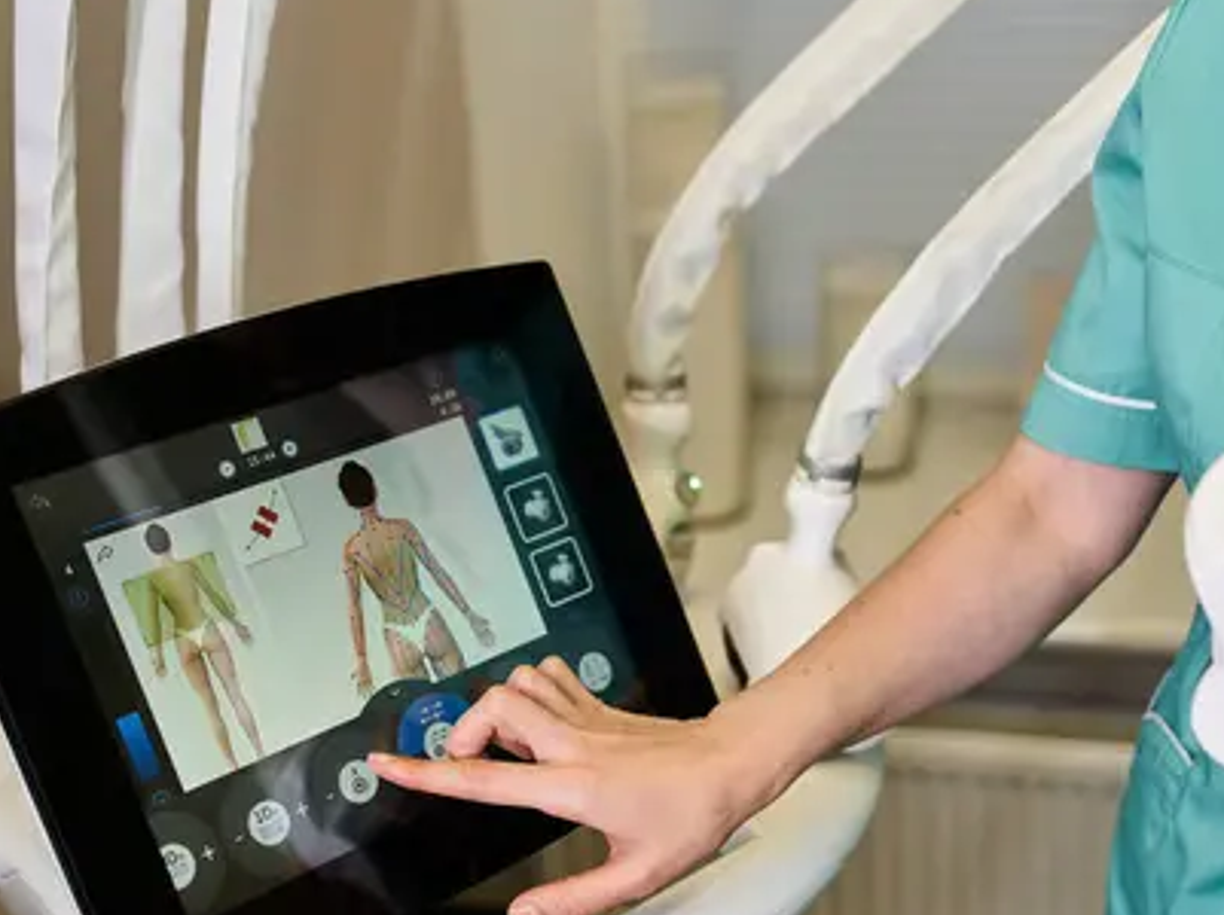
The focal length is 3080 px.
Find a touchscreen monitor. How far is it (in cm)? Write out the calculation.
Pixel: (291, 608)
Endpoints: (47, 815), (590, 370)
Size in the image = sqrt((590 - 47)^2 + (815 - 370)^2) = 702 px
Real size: about 32.0 cm
Depth = focal length * real size / size in the image = 3080 * 32.0 / 702 = 140.4 cm
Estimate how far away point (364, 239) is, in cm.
205.1
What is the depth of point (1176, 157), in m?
1.381
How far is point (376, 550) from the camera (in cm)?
143.6
